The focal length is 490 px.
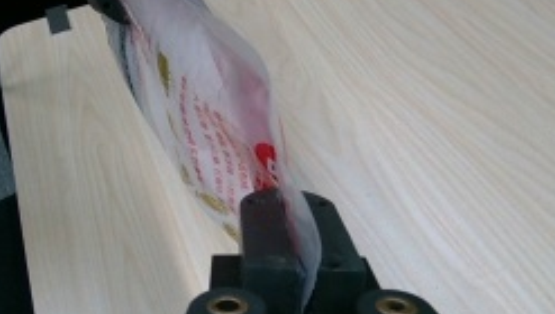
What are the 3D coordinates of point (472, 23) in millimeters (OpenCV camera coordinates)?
(176, -120, 470)

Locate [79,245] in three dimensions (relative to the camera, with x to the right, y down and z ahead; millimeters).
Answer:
(-138, 62, 326)

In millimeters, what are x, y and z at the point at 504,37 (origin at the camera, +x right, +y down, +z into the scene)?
(199, -104, 456)

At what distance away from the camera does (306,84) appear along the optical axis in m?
0.425

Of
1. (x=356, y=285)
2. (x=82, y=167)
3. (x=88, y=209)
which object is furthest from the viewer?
(x=82, y=167)

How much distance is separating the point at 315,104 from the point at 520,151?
15.6 centimetres

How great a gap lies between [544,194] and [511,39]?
168 mm

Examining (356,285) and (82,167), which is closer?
(356,285)

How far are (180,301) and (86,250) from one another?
8.0cm

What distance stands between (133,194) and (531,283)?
272mm

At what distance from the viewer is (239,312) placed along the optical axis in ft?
0.230

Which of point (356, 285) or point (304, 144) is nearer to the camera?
point (356, 285)

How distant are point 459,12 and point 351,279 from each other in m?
0.456

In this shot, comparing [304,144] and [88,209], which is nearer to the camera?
[88,209]

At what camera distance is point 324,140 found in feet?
1.257

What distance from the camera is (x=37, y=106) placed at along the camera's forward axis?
1.372 feet

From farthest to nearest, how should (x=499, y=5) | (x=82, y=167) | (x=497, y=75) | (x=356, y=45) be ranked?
(x=499, y=5) > (x=356, y=45) > (x=497, y=75) > (x=82, y=167)

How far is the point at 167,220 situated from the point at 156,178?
41mm

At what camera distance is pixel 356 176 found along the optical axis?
360 mm

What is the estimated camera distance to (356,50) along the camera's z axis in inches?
17.75

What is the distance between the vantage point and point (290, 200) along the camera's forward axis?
100 millimetres

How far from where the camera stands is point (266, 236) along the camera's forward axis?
0.090m

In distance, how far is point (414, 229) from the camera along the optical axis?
1.085ft
